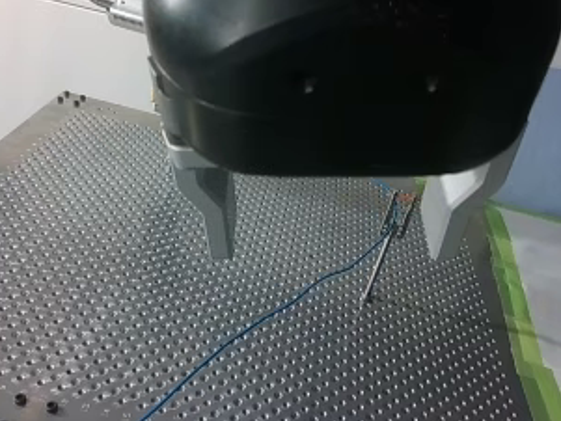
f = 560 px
I need to know which is nearer the camera, the spot at pixel (64,95) or the spot at pixel (321,287).
Answer:
The spot at pixel (321,287)
Report the depth value at the spot at pixel (252,200). No need to be exact.
Answer:
Around 91 centimeters
Say whether the spot at pixel (118,34) sits closer to the lens than the spot at pixel (204,349) does.
Answer:
No
From the camera's point of view, how much farther is the spot at pixel (181,211) than the spot at pixel (168,313)? No need to be exact.
Answer:
Around 18 centimeters
